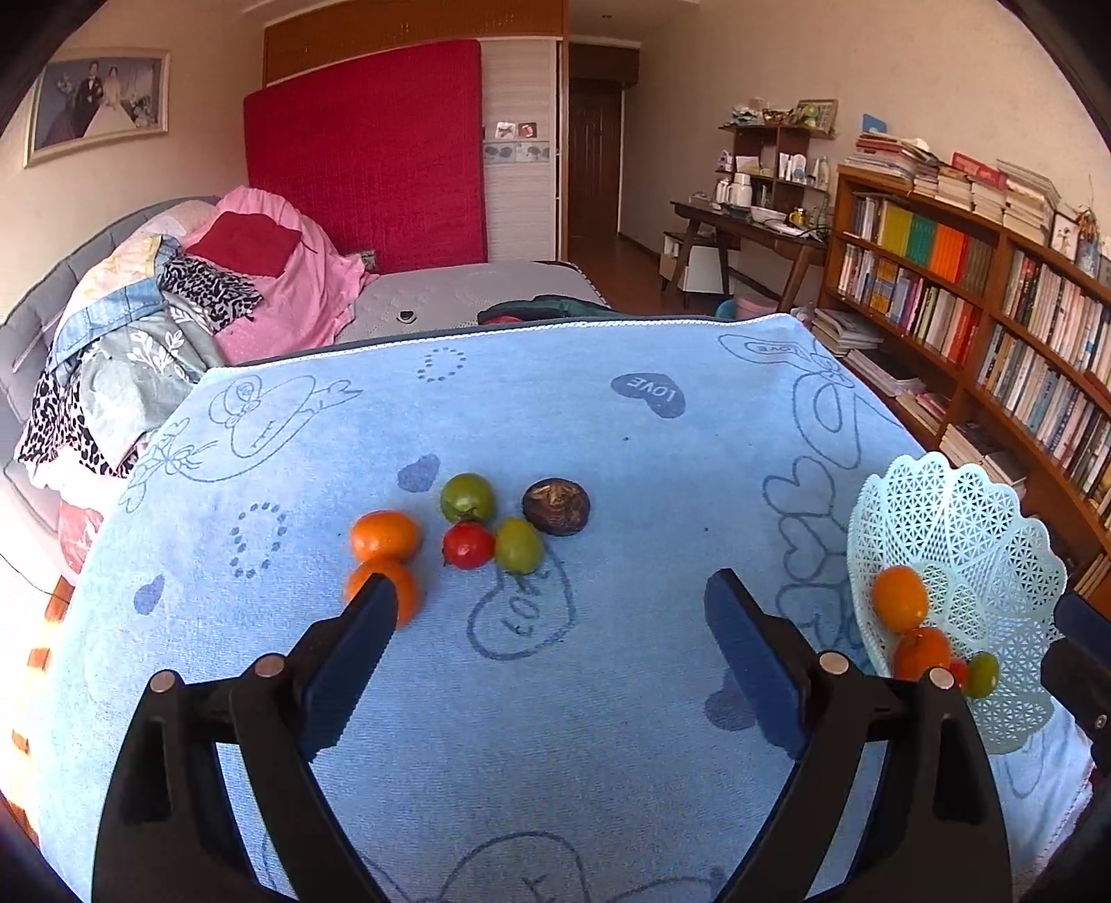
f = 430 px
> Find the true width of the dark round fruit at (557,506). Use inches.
1.6 in.
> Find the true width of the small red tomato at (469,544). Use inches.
1.2 in.
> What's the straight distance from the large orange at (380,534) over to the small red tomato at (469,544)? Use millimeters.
51 mm.
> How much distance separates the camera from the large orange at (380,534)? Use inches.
8.7 in.
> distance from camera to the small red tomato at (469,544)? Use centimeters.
23.2 cm.
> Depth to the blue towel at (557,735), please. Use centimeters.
17.1 cm.
